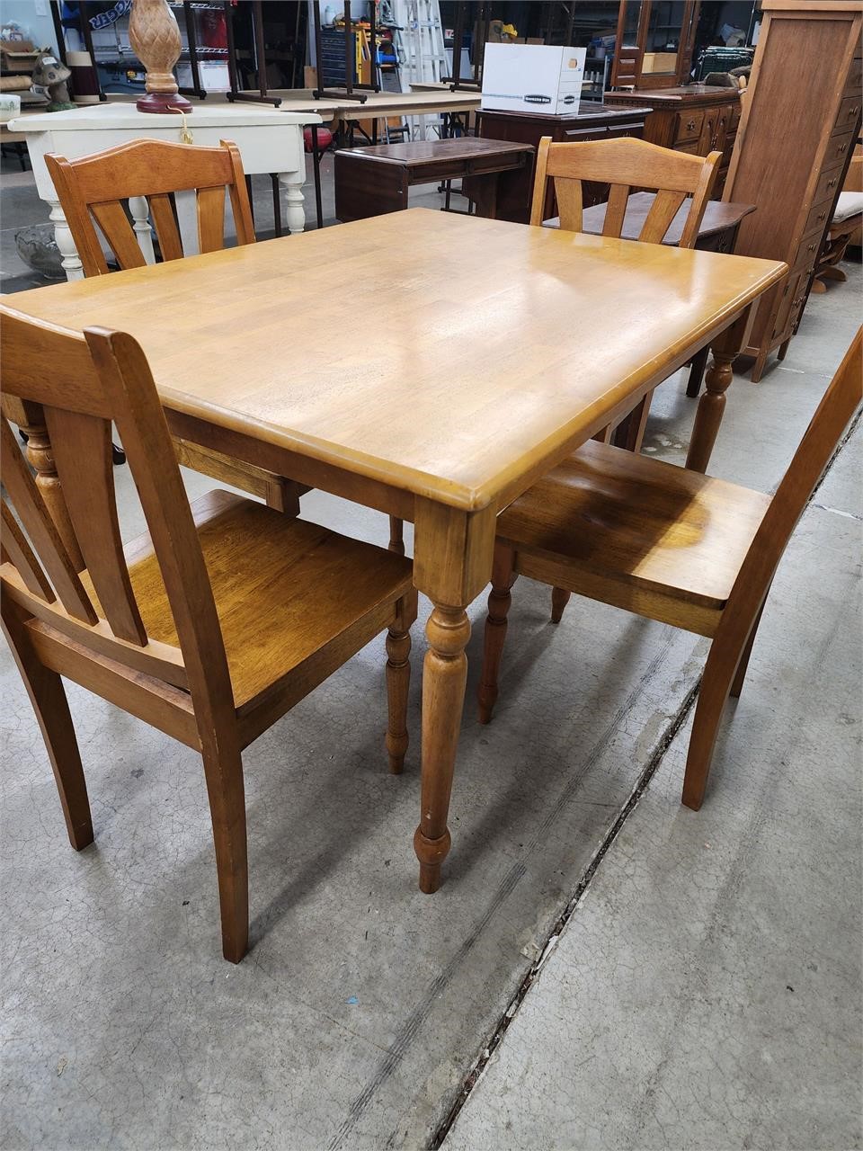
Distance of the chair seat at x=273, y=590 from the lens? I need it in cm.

156.7 cm

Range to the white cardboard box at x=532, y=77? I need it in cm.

454.1 cm

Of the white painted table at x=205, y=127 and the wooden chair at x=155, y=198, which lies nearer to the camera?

the wooden chair

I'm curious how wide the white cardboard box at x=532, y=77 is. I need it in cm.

30.2 cm

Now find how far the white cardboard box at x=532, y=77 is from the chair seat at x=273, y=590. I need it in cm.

378.8 cm

